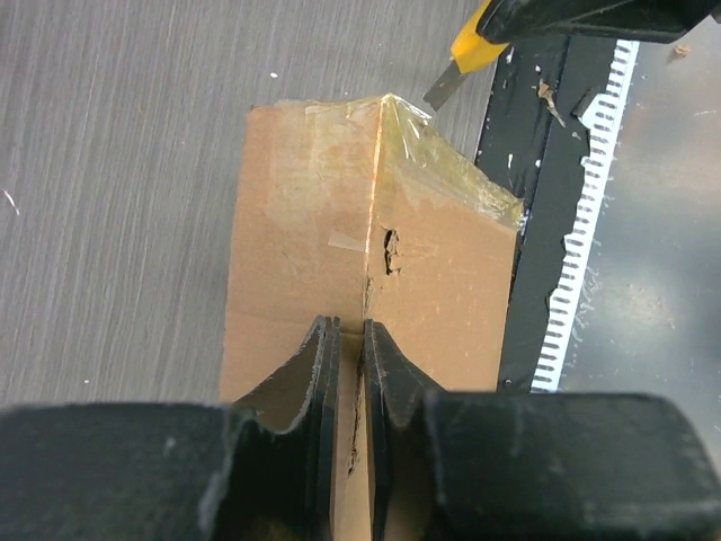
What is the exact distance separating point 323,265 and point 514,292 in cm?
29.7

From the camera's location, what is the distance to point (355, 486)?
0.15m

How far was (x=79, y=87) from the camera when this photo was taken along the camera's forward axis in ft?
1.19

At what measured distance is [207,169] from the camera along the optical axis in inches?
14.80

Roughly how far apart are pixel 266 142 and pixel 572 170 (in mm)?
340

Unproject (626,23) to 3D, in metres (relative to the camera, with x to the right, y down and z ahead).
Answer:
(0.080, -0.075, 0.132)

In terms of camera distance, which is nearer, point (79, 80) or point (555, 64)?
point (79, 80)

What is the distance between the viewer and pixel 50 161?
36.2 cm

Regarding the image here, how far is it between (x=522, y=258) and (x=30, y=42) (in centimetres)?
45.5

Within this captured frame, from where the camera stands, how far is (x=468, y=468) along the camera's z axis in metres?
0.03

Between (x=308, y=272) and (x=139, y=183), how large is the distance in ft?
0.92

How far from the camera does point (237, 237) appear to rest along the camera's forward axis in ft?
0.57

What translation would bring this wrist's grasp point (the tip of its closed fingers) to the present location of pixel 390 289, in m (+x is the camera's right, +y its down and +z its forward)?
(0.014, -0.012, 0.019)

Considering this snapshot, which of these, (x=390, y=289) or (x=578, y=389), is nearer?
(x=390, y=289)

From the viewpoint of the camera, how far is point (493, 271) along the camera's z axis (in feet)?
1.01

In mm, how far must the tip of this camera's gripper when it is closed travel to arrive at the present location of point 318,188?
50

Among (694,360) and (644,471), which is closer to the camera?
(644,471)

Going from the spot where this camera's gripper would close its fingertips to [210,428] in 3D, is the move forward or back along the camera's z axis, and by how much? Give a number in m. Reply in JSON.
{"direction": "back", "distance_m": 0.117}

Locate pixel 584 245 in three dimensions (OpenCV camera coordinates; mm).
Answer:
(210, -26, 414)

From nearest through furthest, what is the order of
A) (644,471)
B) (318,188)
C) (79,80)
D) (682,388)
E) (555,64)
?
(644,471), (318,188), (79,80), (555,64), (682,388)

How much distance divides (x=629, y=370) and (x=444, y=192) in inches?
13.11

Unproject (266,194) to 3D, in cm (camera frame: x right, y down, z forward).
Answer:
(-3.6, -2.9, 16.6)

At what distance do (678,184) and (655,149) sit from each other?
0.136 ft

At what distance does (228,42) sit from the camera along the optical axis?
1.224ft

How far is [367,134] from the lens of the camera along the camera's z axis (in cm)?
14.8

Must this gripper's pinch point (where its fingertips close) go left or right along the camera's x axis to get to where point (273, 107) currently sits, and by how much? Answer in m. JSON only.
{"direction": "left", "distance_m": 0.030}

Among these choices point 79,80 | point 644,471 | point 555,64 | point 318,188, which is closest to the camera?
point 644,471
